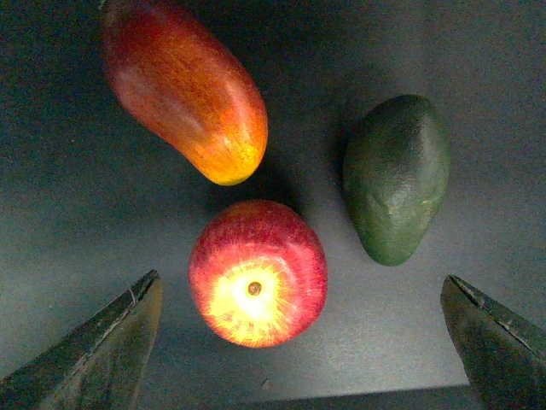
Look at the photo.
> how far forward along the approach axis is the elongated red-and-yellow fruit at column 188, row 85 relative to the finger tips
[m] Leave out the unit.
0.103
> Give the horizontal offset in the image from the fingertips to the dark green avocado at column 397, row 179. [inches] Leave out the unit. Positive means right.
2.1
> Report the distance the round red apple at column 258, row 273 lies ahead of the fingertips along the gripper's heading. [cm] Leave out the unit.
5.1
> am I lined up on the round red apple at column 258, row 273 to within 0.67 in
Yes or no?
No
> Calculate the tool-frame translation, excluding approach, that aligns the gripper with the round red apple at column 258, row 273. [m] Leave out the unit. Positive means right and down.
(-0.015, 0.040)
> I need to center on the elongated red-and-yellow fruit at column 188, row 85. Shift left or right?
left
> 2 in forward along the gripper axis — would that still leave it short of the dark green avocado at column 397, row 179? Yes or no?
Yes
